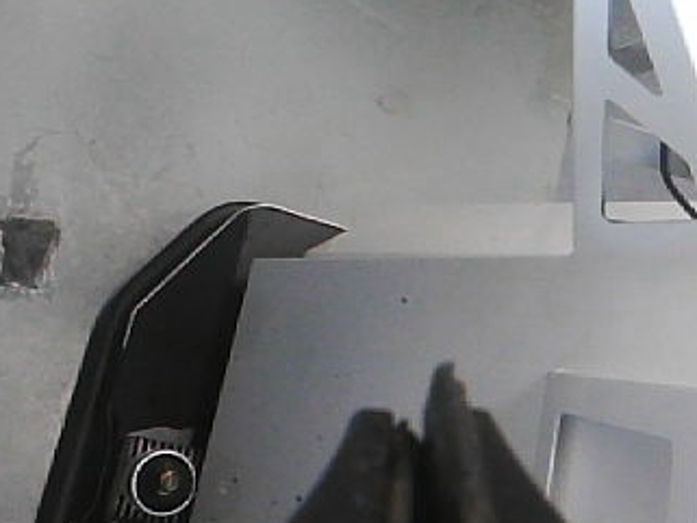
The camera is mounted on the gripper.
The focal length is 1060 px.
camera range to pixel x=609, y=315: 21 in
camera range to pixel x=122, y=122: 42 in
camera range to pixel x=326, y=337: 30 in
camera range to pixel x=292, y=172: 44 in
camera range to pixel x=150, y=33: 43 in
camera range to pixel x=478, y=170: 48 in
